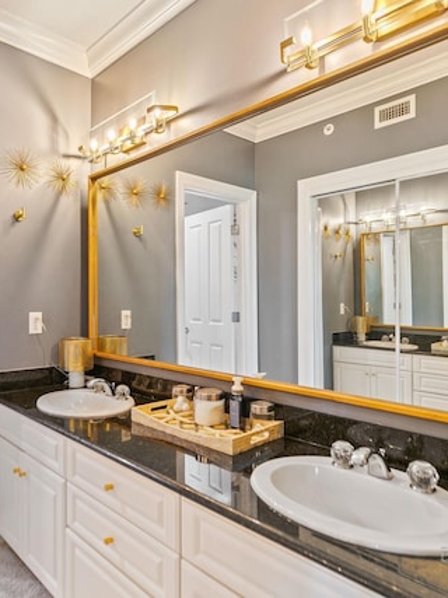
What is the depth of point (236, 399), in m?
1.49
